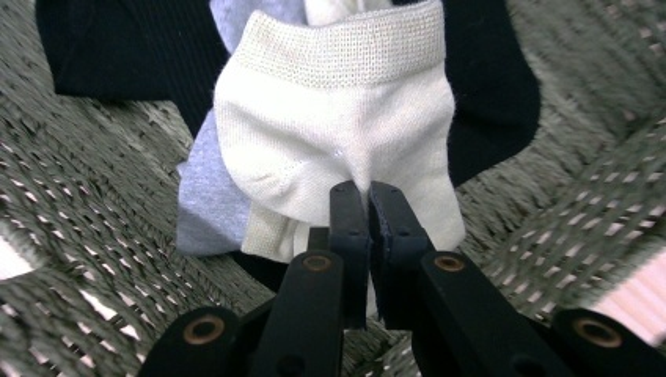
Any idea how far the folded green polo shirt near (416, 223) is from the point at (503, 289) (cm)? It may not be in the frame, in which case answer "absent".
absent
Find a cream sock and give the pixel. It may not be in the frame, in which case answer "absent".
(330, 134)
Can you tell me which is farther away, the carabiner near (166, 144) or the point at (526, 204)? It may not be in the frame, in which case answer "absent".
absent
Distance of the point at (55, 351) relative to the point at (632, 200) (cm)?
21.6 cm
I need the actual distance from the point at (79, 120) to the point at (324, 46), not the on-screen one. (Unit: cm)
16.7 cm
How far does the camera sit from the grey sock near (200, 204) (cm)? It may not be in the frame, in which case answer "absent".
16.2 cm
